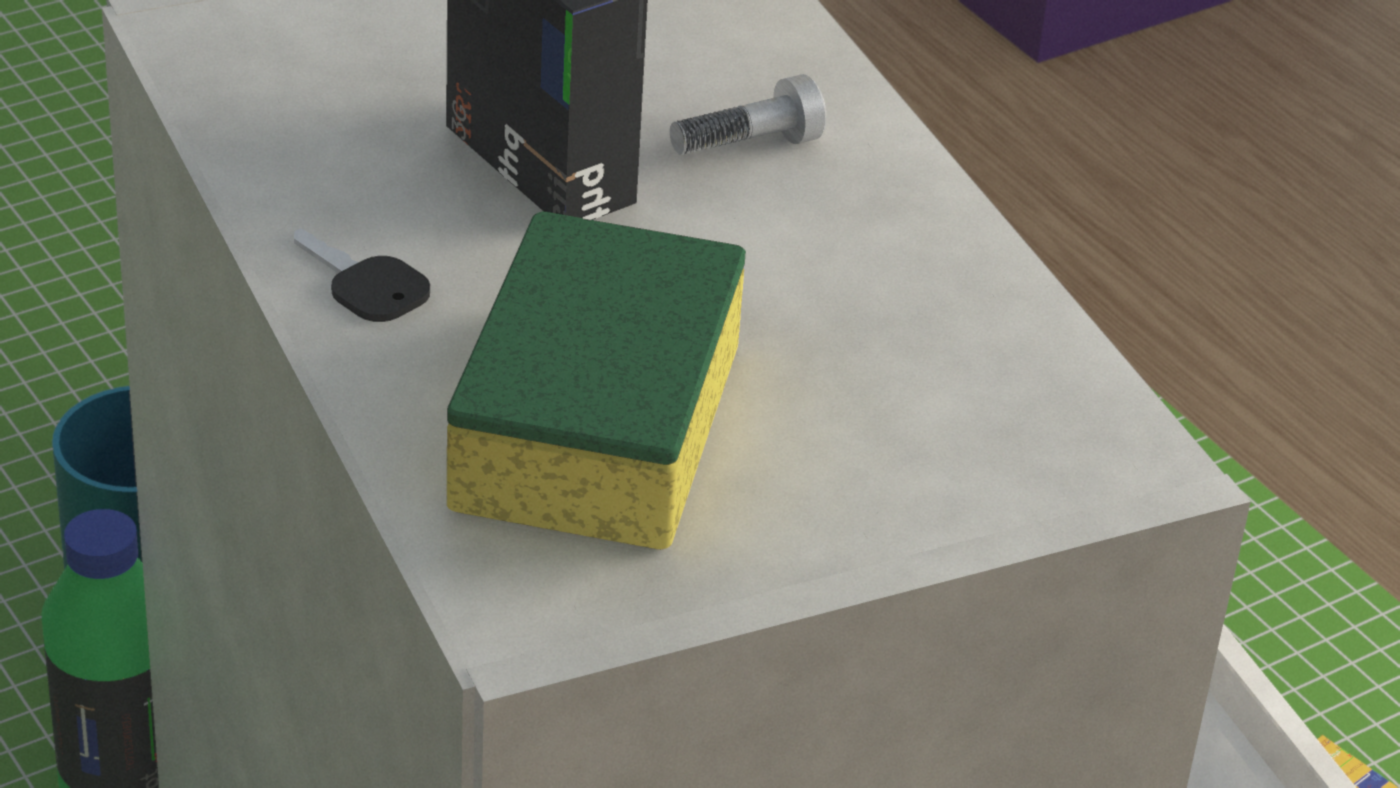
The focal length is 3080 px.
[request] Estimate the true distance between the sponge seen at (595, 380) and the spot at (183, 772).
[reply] 0.5 m
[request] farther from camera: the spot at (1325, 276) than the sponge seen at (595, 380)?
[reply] yes
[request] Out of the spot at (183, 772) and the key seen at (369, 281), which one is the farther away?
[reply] the spot at (183, 772)
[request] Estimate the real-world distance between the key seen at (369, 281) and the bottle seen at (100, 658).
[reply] 0.4 m
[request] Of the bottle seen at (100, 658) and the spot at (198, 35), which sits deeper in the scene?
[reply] the bottle seen at (100, 658)
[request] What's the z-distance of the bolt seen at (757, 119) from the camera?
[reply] 1.0 m
